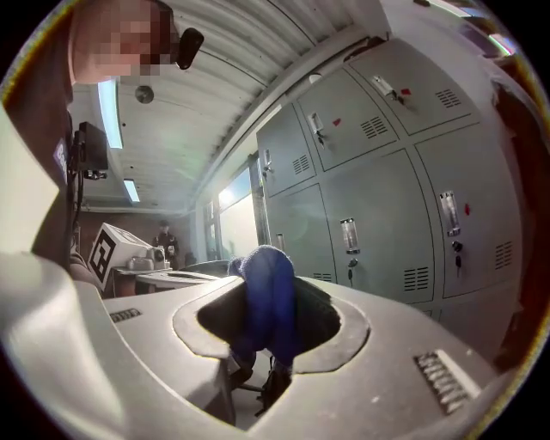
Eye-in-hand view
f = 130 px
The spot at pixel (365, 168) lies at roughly 0.326 meters from the camera.
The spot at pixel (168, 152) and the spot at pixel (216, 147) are 0.892 meters apart.
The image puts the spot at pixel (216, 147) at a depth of 2.061 meters.
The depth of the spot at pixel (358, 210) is 0.343 meters.
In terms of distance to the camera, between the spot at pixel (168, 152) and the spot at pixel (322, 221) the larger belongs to the spot at pixel (168, 152).
